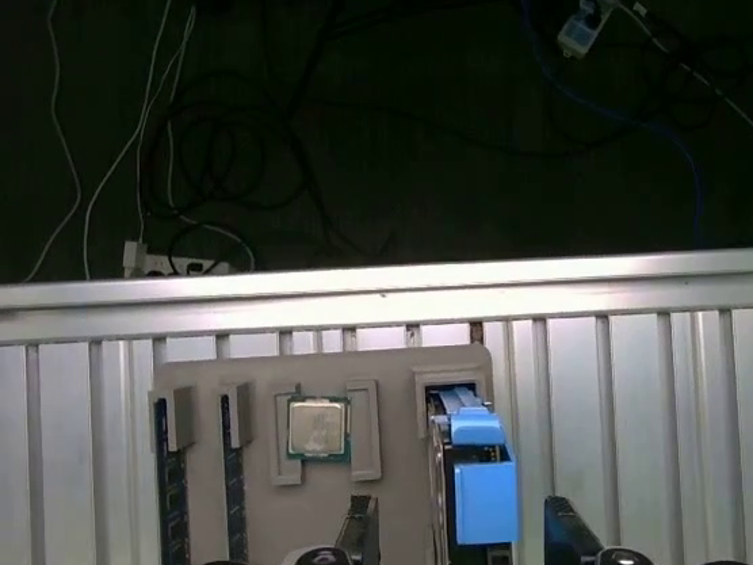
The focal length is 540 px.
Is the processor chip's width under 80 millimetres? Yes.
